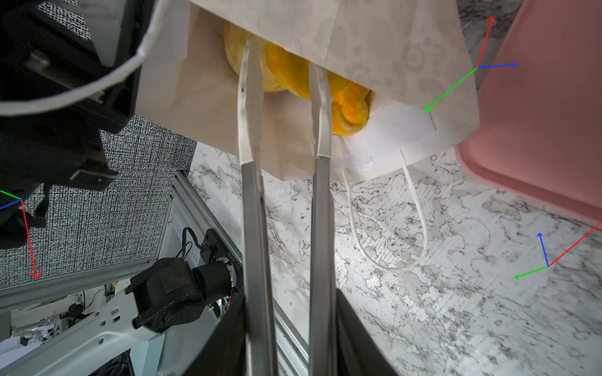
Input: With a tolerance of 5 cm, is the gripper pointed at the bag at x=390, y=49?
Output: nope
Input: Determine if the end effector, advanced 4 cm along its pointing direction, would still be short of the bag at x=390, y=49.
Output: yep
